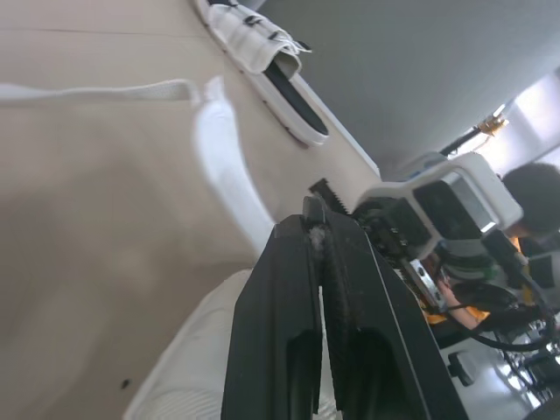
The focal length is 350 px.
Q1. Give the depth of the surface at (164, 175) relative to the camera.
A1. Looks like 8.2 inches.

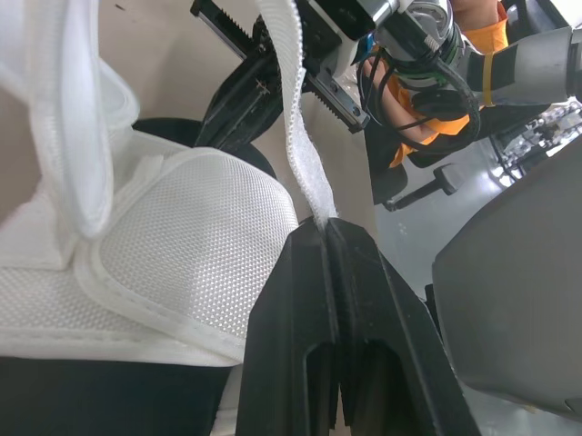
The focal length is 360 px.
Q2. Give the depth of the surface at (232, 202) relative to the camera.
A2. Looks like 6.1 inches.

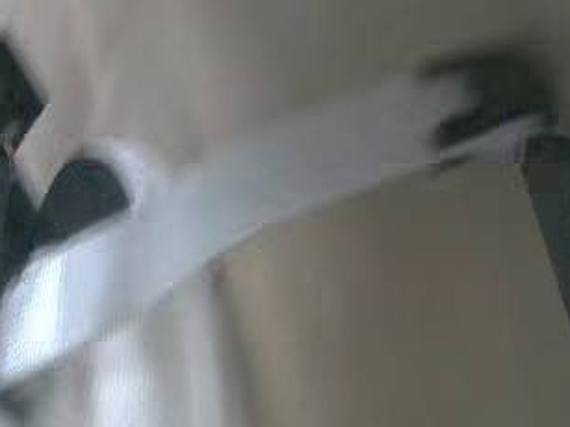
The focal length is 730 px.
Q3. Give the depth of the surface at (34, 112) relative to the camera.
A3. Looks like 7.8 inches.

